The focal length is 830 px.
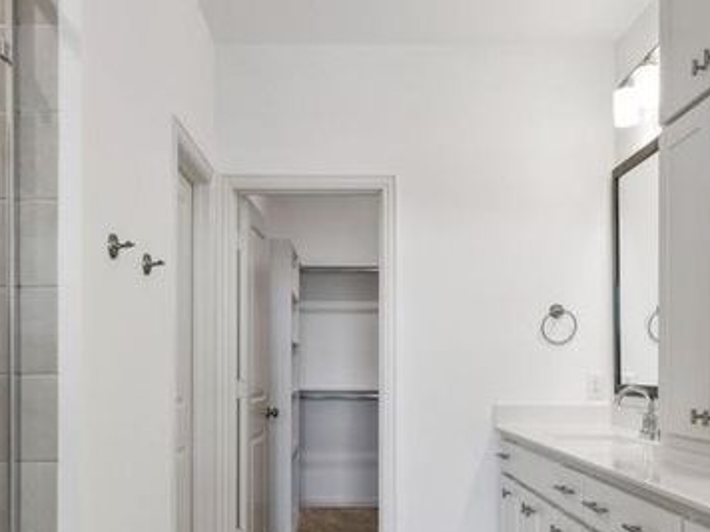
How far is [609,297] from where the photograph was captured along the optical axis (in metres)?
3.95

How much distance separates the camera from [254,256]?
4.43 meters

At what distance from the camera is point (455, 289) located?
3965 mm

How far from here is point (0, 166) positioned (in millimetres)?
1952

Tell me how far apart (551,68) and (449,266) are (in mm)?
1050

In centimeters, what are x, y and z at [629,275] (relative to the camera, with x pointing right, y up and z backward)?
(123, -6, -376)

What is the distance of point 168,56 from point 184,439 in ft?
5.28

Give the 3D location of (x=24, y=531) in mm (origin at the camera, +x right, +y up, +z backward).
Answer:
(-788, -637, -1909)

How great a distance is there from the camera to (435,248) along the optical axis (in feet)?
13.1

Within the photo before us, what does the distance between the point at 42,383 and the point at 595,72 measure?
121 inches

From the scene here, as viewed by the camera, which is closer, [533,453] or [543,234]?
[533,453]

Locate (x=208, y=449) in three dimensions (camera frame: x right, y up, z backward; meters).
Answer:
(-0.67, -0.86, -3.74)

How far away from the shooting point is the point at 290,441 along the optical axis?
5371mm

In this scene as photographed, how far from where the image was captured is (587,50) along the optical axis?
4.12 m

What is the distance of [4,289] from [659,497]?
5.23 feet

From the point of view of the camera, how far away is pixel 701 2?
2.45m

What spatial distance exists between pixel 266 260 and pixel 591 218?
188 centimetres

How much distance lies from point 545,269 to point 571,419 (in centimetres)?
72

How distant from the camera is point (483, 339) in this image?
3931mm

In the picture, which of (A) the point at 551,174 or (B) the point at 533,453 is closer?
(B) the point at 533,453
